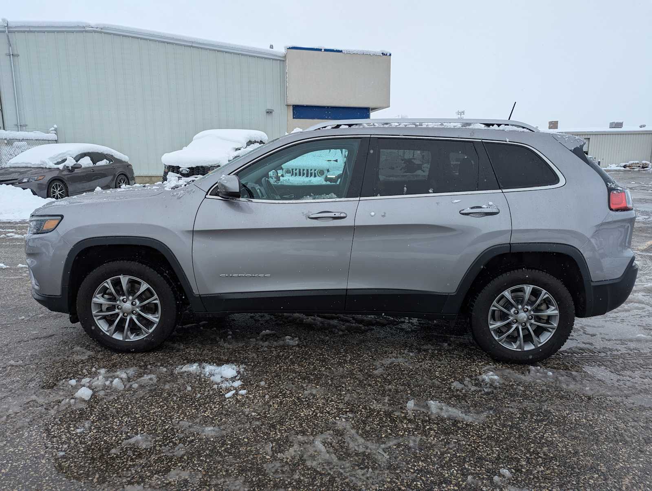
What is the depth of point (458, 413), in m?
2.930
